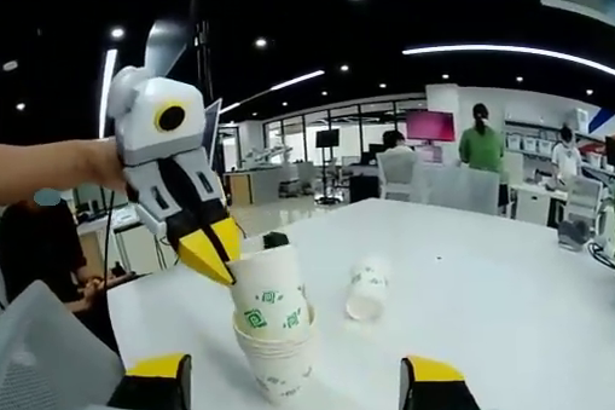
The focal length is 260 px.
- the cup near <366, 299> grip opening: 5.5 centimeters
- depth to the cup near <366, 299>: 33.4 centimeters
